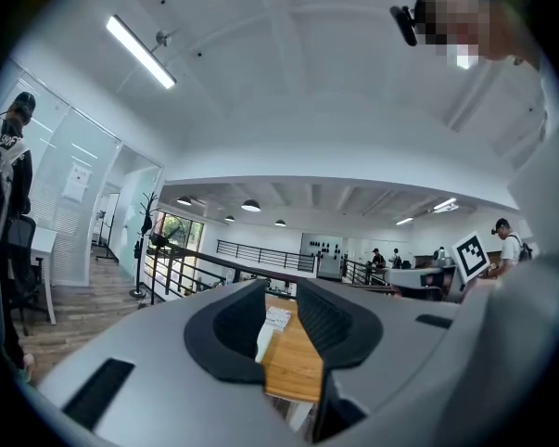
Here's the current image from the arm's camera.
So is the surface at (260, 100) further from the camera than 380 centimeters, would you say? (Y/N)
N.
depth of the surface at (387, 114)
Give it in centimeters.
148.0 centimeters.
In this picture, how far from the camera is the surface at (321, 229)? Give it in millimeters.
6723 millimeters.
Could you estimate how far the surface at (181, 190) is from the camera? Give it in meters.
4.684 meters.
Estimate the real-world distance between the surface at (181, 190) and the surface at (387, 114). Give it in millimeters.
6438 millimeters.
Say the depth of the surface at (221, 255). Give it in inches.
305.8 inches.
